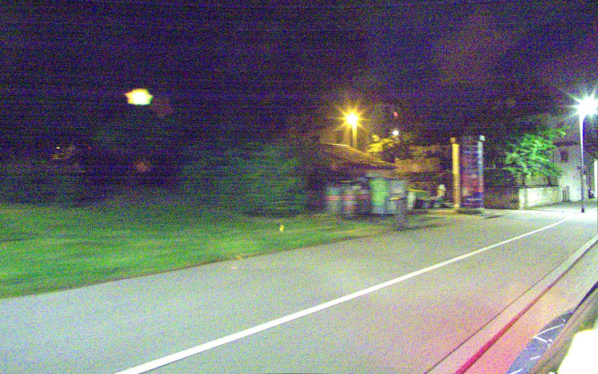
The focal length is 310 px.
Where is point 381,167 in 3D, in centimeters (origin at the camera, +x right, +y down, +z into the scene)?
(541, -98, 1948)

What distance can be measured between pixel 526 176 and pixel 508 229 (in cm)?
1287

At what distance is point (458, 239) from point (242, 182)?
7479mm

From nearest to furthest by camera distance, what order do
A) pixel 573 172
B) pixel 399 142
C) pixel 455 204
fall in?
1. pixel 455 204
2. pixel 399 142
3. pixel 573 172

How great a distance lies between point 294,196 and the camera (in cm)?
1210

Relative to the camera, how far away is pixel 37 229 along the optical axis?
8.59 metres

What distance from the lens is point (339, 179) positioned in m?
15.1

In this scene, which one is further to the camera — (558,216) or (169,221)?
(558,216)

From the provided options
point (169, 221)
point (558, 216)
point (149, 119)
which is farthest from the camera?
point (558, 216)

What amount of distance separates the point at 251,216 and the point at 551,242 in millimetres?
9218

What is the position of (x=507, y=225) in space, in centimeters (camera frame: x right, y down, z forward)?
(791, 151, 1150)

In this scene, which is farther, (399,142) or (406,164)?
(399,142)

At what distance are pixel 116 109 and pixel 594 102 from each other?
2477 cm

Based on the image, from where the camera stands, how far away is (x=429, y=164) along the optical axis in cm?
2529

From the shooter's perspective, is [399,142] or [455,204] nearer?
[455,204]

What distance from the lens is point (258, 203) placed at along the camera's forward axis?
1196cm

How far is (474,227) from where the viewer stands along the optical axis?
36.1 ft

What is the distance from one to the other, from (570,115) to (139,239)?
4074 centimetres

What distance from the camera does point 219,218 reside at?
454 inches

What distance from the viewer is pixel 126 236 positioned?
8.34 metres

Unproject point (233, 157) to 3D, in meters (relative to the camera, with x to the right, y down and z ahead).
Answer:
(-2.42, -0.98, 12.25)

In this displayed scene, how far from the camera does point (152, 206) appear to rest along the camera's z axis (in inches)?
488

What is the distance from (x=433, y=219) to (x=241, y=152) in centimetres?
880
